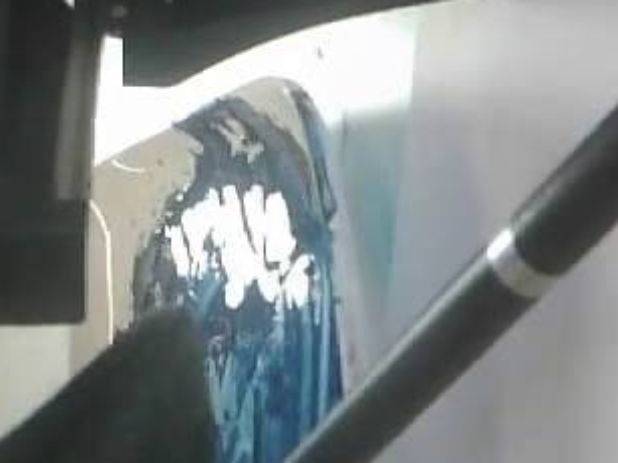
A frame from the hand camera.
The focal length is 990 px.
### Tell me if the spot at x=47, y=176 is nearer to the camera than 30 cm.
Yes.

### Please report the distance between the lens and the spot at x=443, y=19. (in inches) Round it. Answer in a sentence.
Seen from the camera, the spot at x=443, y=19 lies at a depth of 9 in.

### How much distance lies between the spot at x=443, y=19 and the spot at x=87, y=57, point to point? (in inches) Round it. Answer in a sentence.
The estimated distance from the spot at x=87, y=57 to the spot at x=443, y=19 is 4 in.

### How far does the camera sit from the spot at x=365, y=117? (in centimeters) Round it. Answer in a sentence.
The camera is separated from the spot at x=365, y=117 by 25 cm.

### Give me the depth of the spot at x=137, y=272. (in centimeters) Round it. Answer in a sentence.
The camera sees the spot at x=137, y=272 at a depth of 37 cm.

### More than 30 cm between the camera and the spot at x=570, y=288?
No.

